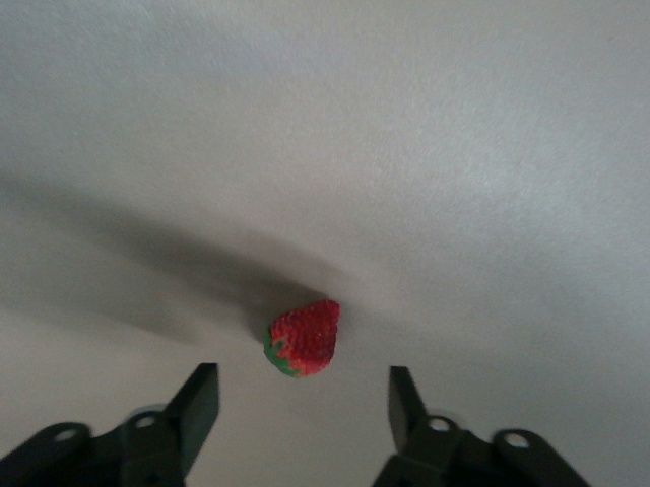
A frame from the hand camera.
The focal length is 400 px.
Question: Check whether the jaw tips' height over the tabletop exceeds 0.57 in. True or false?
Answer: True

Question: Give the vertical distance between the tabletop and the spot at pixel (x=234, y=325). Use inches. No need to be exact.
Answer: 0 in

